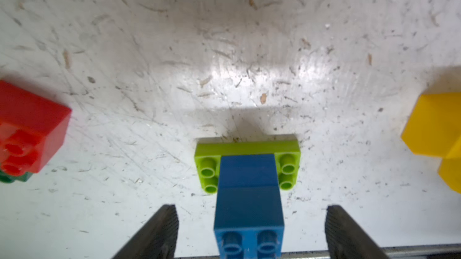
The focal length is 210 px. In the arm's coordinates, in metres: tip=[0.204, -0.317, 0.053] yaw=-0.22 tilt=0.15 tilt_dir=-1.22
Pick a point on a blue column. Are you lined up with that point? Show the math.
Blue column: at (249, 196)
Where the gripper would land: (251, 215)
Gap right in the picture ≈ -0.001 m
Gap up in the picture ≈ 0.003 m
Picture right, in the arm's axes = (cos(yaw), sin(yaw)) = (cos(-0.22), sin(-0.22)) = (0.976, -0.218)
Picture up, in the arm's axes = (-sin(yaw), cos(yaw)) = (0.218, 0.976)
Move = gap right × picture right + gap up × picture up = -0.001 × (0.976, -0.218) + 0.003 × (0.218, 0.976) = (0.000, 0.003) m
Target = tip + move = (0.204, -0.317) + (0.000, 0.003) = (0.204, -0.314) m
Distance to move = √(0.000² + 0.003²) = 0.003 m
Lined up (within 0.02 m)? 0.003 < 0.02, so yes
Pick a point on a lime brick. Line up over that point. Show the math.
Lime brick: at (288, 167)
Where the gripper would land: (251, 215)
Gap right in the picture ≈ 0.024 m
Gap up in the picture ≈ -0.008 m (measured parallel to the ground, though from here the point appears above the landing spot)
Picture right, in the arm's axes = (cos(yaw), sin(yaw)) = (cos(-0.22), sin(-0.22)) = (0.976, -0.218)
Picture up, in the arm's axes = (-sin(yaw), cos(yaw)) = (0.218, 0.976)
Move = gap right × picture right + gap up × picture up = 0.024 × (0.976, -0.218) + (-0.008) × (0.218, 0.976) = (0.022, -0.013) m
Target = tip + move = (0.204, -0.317) + (0.022, -0.013) = (0.226, -0.330) m
Distance to move = √(0.022² + (-0.013)²) = 0.026 m
Lined up before moving (within 0.02 m)? 0.026 ≥ 0.02, so no
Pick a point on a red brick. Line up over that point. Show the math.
Red brick: at (13, 119)
Where the gripper would land: (251, 215)
Gap right in the picture ≈ -0.104 m
Gap up in the picture ≈ 0.038 m
Picture right, in the arm's axes = (cos(yaw), sin(yaw)) = (cos(-0.22), sin(-0.22)) = (0.976, -0.218)
Picture up, in the arm's axes = (-sin(yaw), cos(yaw)) = (0.218, 0.976)
Move = gap right × picture right + gap up × picture up = -0.104 × (0.976, -0.218) + 0.038 × (0.218, 0.976) = (-0.093, 0.060) m
Target = tip + move = (0.204, -0.317) + (-0.093, 0.060) = (0.111, -0.257) m
Distance to move = √((-0.093)² + 0.060²) = 0.111 m
Lined up before moving (within 0.02 m)? 0.111 ≥ 0.02, so no
